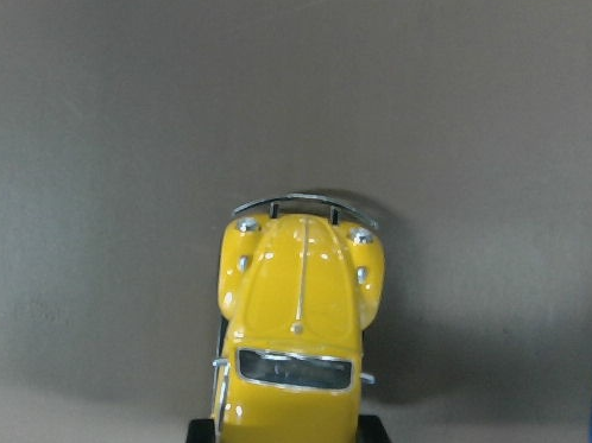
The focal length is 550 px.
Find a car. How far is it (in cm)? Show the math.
Position in the image: (294, 374)
Edge pixels: (214, 364), (361, 371)
Apparent span = sqrt((361 - 214)^2 + (371 - 364)^2) = 147 px
True span ≈ 4.1 cm
Distance from the camera = focal length * true span / apparent span = 550 * 4.1 / 147 = 15.3 cm
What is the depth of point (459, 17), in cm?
16.8
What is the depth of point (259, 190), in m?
0.177
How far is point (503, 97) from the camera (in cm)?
17.0
